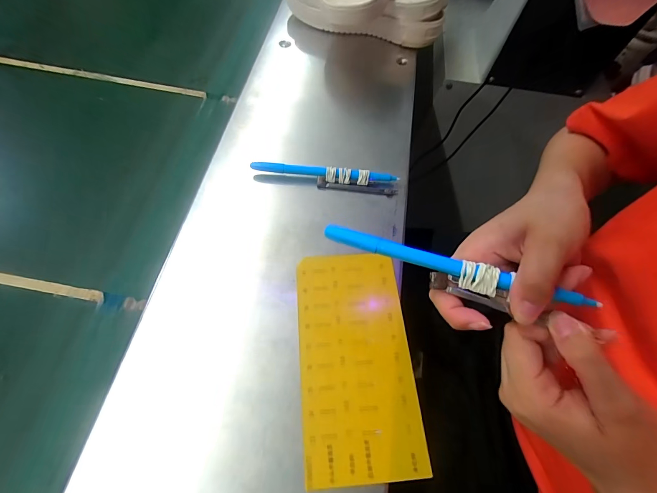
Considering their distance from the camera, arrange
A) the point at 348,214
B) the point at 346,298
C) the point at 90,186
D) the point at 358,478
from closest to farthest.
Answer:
the point at 358,478 → the point at 346,298 → the point at 348,214 → the point at 90,186

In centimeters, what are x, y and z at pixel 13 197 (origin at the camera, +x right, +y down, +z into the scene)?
(-37.7, -5.9, 38.7)

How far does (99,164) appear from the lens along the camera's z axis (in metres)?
0.417

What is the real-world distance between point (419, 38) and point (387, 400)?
0.497 metres

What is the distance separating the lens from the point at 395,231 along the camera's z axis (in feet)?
1.152

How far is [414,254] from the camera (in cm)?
21.3

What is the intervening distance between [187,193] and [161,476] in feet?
1.105

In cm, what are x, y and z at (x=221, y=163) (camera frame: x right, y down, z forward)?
(-12.5, -9.8, 38.1)

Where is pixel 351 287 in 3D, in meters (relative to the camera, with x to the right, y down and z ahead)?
(0.023, 0.040, 0.320)

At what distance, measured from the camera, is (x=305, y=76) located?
1.553 ft

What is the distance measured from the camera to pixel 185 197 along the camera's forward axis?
457mm

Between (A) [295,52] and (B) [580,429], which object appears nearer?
(B) [580,429]

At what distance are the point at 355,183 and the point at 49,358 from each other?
34.9cm

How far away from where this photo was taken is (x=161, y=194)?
445mm

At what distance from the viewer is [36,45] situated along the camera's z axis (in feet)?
1.542

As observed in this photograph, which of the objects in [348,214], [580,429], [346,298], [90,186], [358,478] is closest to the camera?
[580,429]

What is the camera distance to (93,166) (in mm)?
415

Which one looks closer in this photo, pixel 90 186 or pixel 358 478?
pixel 358 478

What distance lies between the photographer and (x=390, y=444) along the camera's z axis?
0.847ft

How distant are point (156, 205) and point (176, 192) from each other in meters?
0.032

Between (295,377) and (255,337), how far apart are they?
0.050 m

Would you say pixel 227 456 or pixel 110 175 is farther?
pixel 110 175

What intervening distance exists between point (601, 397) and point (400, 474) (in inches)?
6.10
